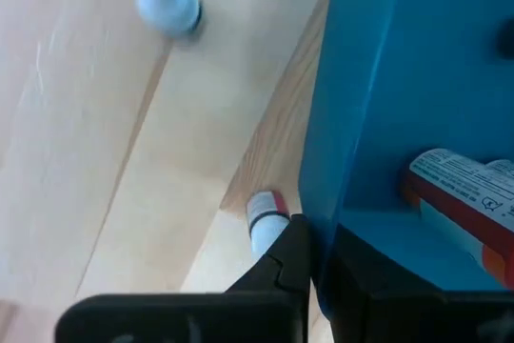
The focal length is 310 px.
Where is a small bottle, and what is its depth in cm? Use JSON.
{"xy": [166, 20], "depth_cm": 10.8}
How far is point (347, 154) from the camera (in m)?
0.078
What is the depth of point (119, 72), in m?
0.118
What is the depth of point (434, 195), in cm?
13.0
